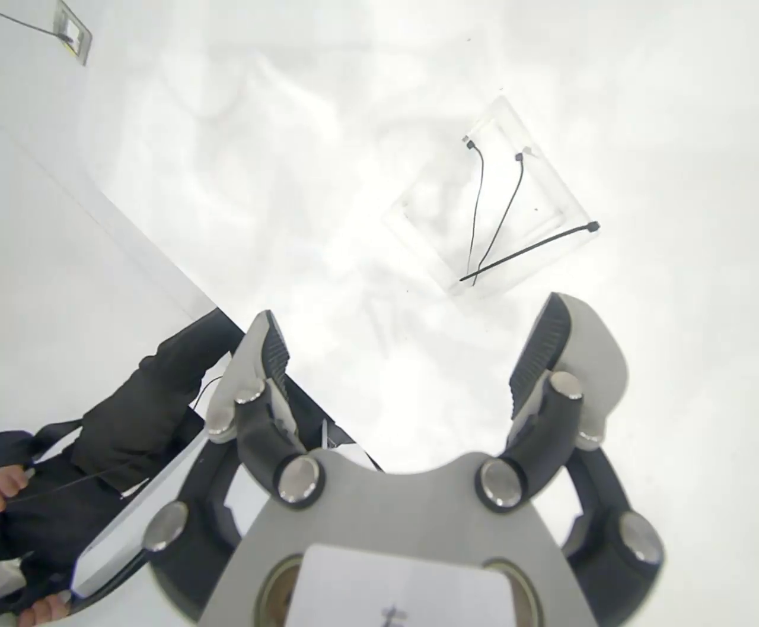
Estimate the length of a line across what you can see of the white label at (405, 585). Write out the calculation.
True size ≈ 3.7 cm
Endpoints: (296, 585), (510, 585)
Apparent size = 510 - 296 = 214 px
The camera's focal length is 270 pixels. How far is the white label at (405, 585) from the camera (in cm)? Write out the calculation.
Distance = focal length · true size / apparent size = 270 · 3.7 / 214 = 4.7 cm
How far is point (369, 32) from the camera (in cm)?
16.7
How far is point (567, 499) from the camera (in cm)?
28.5
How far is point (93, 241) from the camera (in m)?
1.21
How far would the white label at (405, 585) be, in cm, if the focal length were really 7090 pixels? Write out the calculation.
Distance = focal length · true size / apparent size = 7090 · 3.7 / 214 = 122.6 cm
